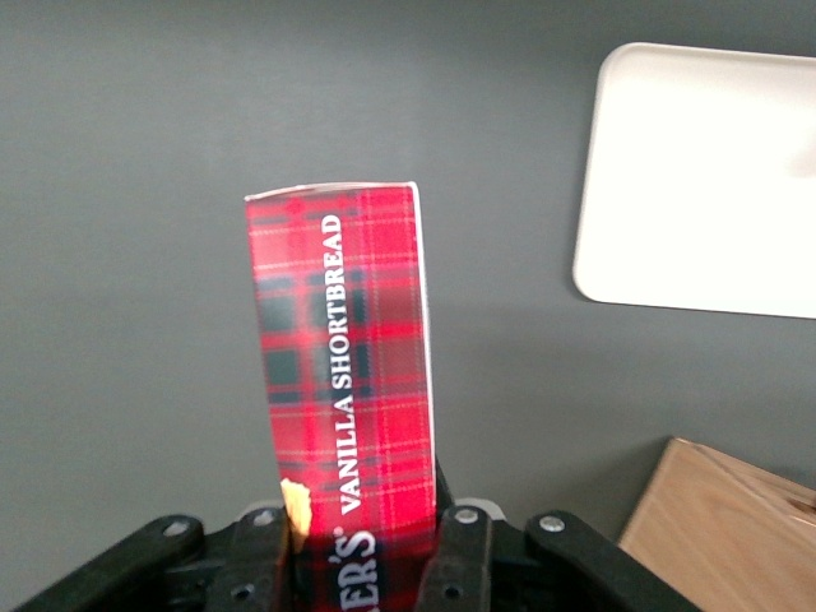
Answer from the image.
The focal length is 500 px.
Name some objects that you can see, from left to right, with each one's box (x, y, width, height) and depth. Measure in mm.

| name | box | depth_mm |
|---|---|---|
| white tray | [574, 43, 242, 274] | 526 |
| wooden block | [620, 439, 196, 173] | 468 |

